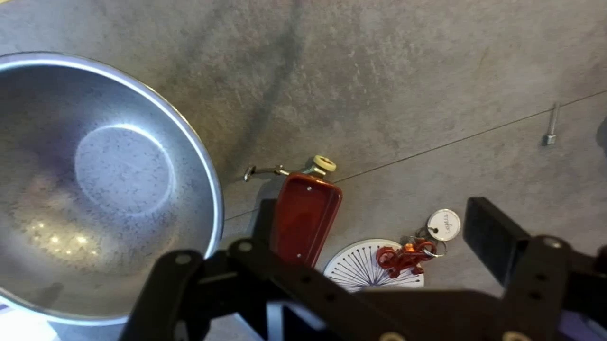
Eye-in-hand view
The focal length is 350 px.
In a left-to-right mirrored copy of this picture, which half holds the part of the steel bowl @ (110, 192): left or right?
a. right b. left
a.
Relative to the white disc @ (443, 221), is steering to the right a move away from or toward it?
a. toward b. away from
a.
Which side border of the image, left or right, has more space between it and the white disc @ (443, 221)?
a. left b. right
a.
